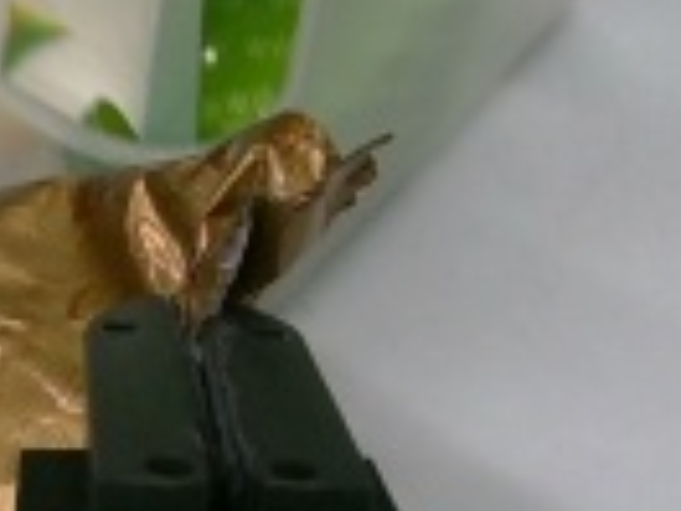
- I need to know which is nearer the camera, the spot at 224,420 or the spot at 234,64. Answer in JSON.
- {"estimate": "spot at 224,420"}
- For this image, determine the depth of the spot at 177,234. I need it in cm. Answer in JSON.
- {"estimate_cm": 11.5}
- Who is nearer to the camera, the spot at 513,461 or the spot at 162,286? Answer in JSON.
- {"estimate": "spot at 162,286"}
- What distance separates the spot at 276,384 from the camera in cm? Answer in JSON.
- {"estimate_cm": 9.4}
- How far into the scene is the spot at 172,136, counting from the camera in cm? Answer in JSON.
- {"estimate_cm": 14.6}
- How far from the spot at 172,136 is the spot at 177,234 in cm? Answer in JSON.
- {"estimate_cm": 3.4}
